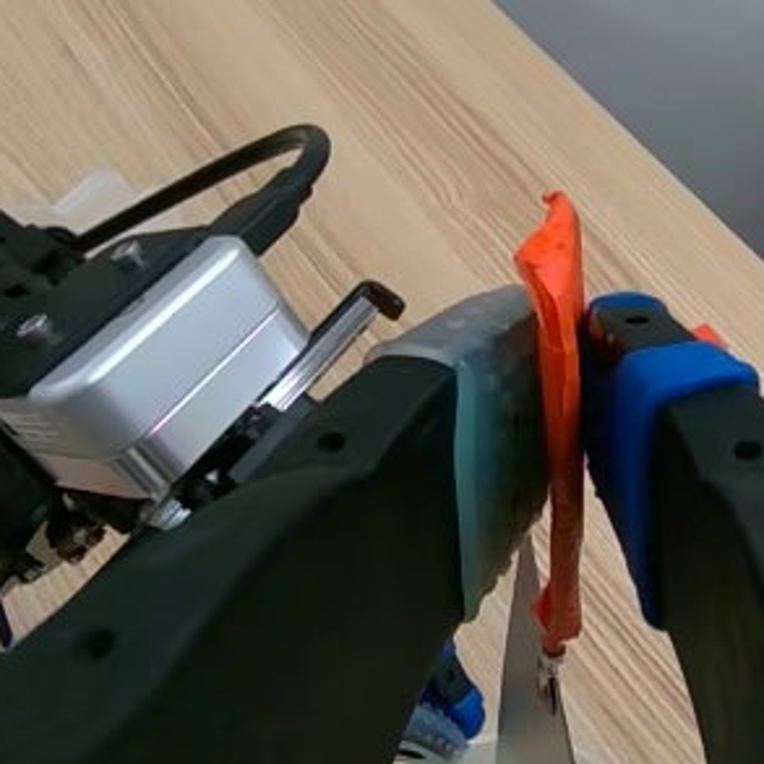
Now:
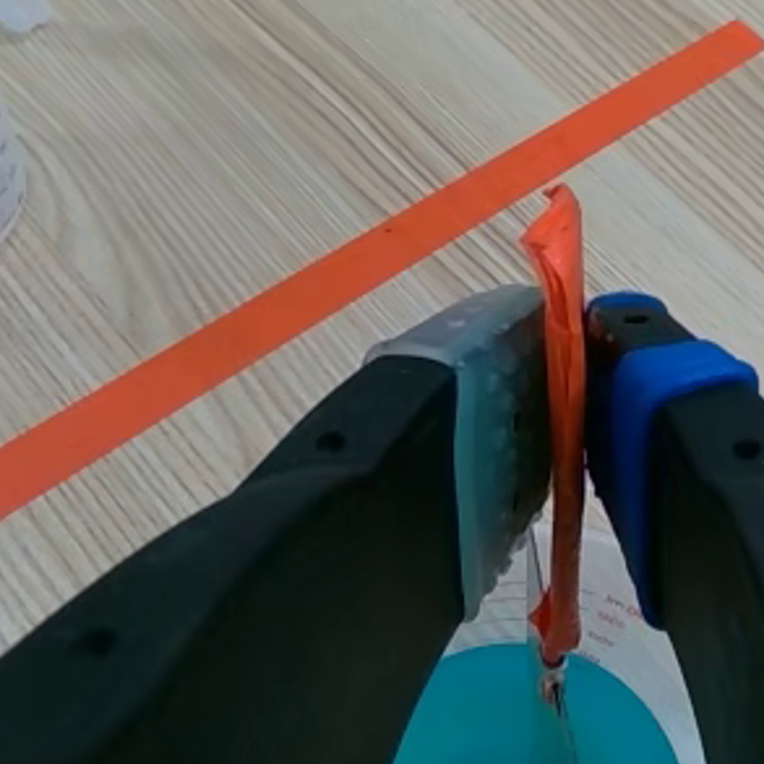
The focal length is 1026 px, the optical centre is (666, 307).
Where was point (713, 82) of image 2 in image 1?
hidden
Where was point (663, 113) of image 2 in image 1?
hidden
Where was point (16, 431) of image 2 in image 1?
hidden
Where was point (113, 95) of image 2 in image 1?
hidden
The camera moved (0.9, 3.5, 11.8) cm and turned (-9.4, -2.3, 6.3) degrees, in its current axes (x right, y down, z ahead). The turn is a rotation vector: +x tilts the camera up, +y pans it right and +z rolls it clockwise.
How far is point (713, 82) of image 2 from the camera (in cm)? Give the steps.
In image 1: hidden, so can't triangulate
Depth ≈ 40.3 cm
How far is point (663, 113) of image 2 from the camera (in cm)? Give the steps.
In image 1: hidden, so can't triangulate
Depth ≈ 38.9 cm
